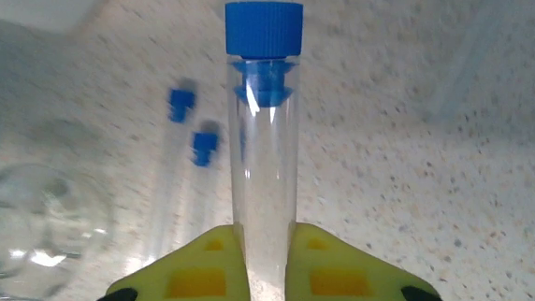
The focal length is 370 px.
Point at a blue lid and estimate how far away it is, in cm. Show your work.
Location: (264, 29)
Edges: (225, 30), (301, 30)
Apparent size = 301 − 225 = 76 px
Actual size ≈ 1.5 cm
Distance from the camera = focal length × actual size / apparent size = 370 × 1.5 / 76 = 7.3 cm
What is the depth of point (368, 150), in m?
0.210
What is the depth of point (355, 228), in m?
0.208
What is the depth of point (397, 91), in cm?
20.9
